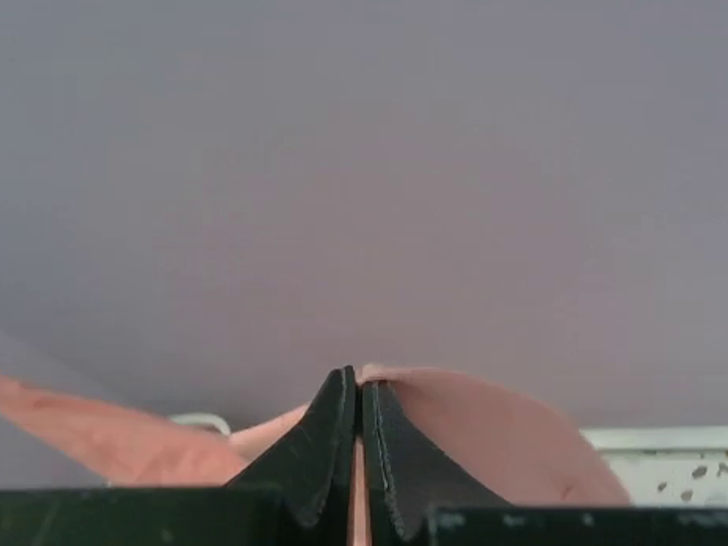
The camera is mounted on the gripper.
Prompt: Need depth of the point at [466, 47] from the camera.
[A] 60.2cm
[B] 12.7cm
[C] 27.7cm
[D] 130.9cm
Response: C

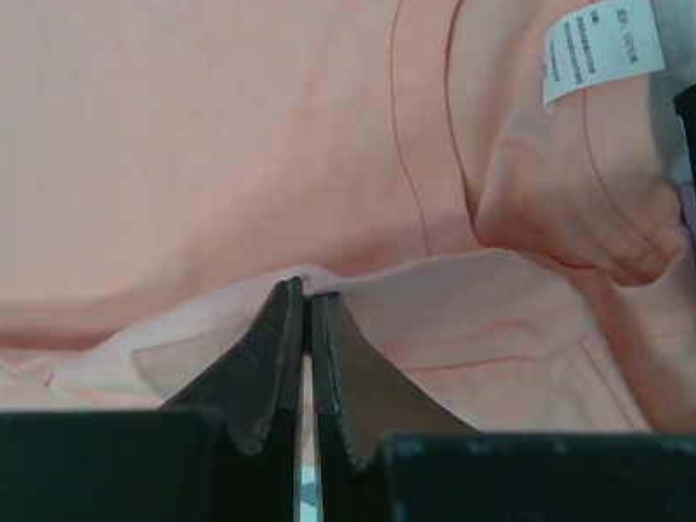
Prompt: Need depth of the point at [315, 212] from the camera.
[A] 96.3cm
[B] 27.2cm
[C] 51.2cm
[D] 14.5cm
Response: B

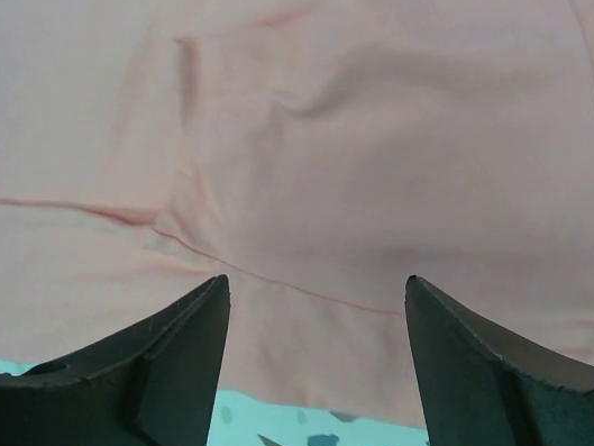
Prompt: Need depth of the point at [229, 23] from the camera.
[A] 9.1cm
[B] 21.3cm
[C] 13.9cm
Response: B

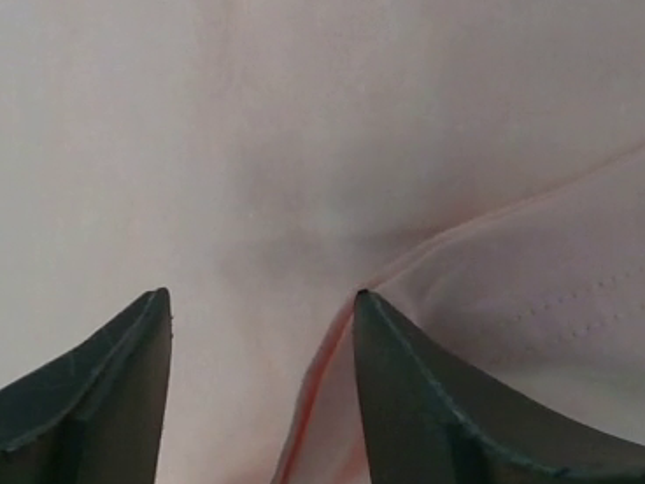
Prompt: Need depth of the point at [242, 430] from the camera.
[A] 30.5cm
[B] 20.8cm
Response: B

